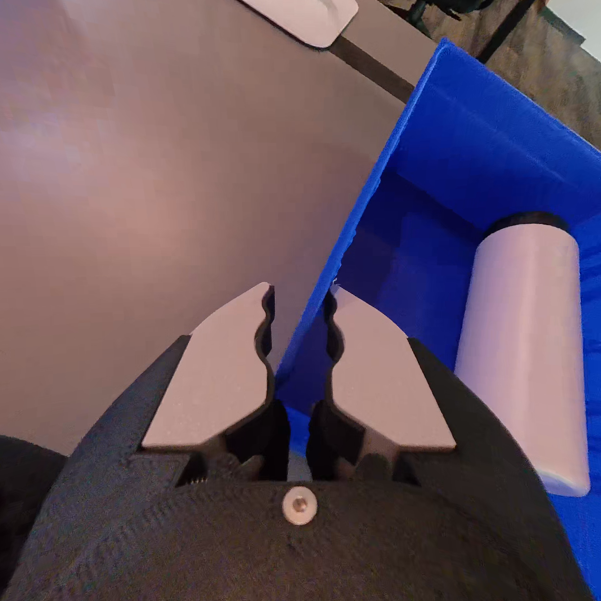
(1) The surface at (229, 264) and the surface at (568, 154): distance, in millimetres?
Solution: approximately 283 millimetres
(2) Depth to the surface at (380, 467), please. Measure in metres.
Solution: approximately 0.058 metres
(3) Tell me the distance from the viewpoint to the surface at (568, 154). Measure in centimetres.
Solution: approximately 23.6 centimetres
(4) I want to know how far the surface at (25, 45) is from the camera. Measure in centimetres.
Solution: approximately 22.0 centimetres
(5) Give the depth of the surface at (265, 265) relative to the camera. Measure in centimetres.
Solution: approximately 21.9 centimetres
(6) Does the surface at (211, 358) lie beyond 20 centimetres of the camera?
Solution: no
